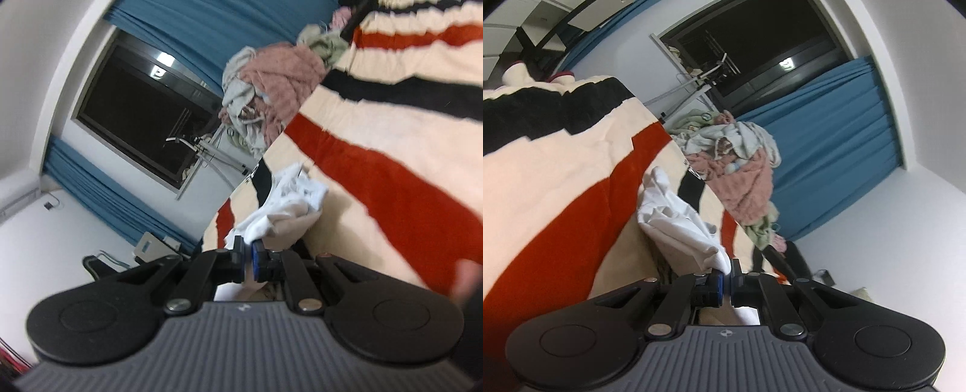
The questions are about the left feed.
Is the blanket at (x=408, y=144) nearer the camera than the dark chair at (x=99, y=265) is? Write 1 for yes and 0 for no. 1
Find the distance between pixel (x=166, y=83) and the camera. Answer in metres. Roughly 1.80 m.
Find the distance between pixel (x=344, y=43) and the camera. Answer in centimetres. Looks like 102 cm.
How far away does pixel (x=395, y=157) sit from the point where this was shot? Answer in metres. Its depth is about 0.26 m.
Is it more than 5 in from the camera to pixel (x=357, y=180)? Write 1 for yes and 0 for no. 1
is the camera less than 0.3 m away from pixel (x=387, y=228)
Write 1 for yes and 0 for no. 1
